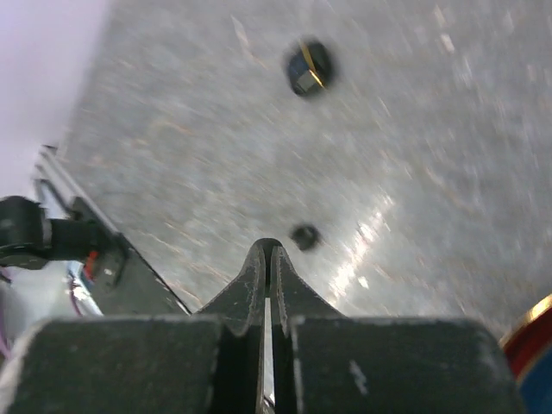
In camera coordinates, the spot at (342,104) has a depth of 31.1 centimeters.
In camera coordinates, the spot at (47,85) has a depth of 66.2 centimeters.
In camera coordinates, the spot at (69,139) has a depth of 64.0 centimeters.
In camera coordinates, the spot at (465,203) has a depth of 24.4 centimeters.
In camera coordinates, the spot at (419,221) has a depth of 26.2 centimeters.
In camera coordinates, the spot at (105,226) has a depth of 52.2 centimeters.
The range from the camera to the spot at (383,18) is 29.8 centimeters.
